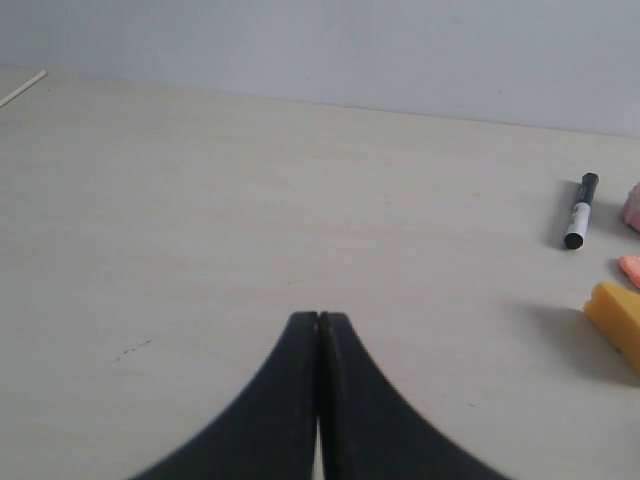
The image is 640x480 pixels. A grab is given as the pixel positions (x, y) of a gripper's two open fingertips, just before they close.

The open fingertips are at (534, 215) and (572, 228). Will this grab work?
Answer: No

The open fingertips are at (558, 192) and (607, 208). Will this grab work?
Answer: Yes

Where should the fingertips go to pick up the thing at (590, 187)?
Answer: [[561, 204], [598, 217]]

